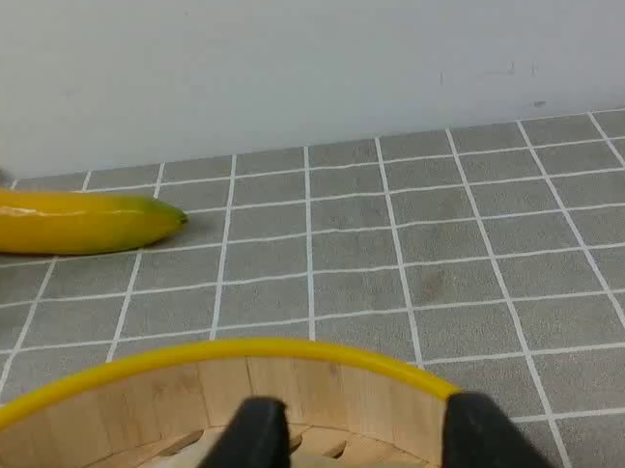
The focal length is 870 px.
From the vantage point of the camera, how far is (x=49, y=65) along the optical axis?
517 mm

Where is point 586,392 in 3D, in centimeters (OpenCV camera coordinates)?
(10.4, 6.0, 33.4)

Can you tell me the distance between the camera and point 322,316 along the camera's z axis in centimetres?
39.1

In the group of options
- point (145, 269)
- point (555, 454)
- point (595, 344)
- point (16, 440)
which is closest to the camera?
point (16, 440)

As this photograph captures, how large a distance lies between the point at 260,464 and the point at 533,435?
0.252m

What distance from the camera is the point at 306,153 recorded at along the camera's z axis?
534mm

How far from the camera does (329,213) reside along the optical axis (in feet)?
1.539

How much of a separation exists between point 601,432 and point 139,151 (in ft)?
1.131

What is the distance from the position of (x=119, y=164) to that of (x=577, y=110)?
0.295 m

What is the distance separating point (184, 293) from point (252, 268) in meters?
0.036

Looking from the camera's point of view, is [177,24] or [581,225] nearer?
[581,225]

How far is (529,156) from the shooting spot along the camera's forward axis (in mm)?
500

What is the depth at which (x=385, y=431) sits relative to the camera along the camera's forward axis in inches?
11.44

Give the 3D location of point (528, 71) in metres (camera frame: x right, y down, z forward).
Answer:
(0.134, -0.100, 0.540)

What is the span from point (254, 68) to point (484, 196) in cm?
16.2

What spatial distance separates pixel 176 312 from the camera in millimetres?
407

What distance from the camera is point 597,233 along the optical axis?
16.74 inches

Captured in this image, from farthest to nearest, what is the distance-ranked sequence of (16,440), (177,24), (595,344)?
(177,24)
(595,344)
(16,440)

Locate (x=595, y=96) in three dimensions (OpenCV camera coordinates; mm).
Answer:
(179, -87, 554)

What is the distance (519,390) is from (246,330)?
0.121 m

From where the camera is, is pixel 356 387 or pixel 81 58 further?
pixel 81 58

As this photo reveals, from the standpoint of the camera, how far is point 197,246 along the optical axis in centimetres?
45.5

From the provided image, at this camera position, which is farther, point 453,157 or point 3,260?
point 453,157
